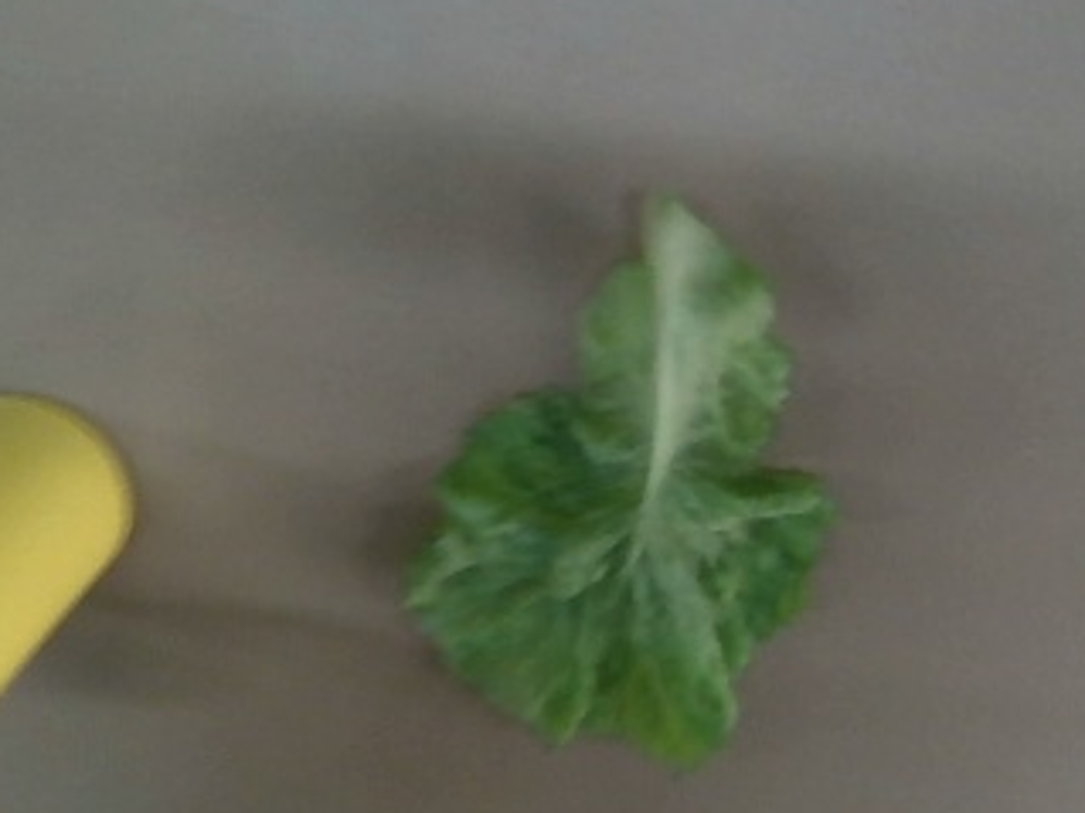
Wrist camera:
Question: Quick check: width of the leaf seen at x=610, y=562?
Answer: About 5.5 inches

